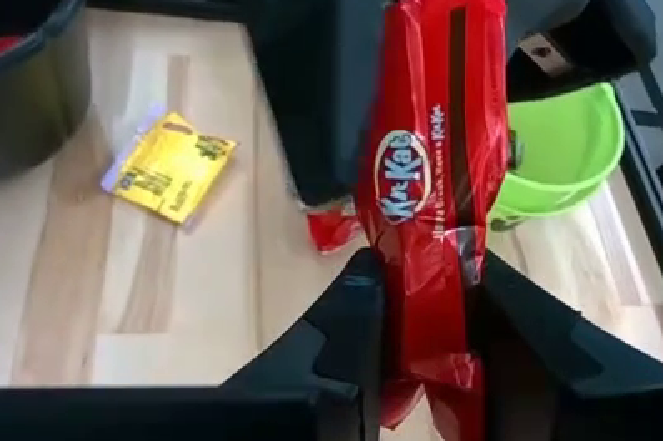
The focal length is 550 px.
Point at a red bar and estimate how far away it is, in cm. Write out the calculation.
Pixel: (432, 207)
Edge pixels: (359, 214), (487, 224)
Size in pixels = √((487 - 359)² + (224 - 214)²) = 128 px
Physical size ≈ 2.3 cm
Depth = focal length · physical size / size in pixels = 550 · 2.3 / 128 = 9.9 cm
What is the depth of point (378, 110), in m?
0.098
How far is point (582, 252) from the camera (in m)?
0.470
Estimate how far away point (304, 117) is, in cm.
9.4
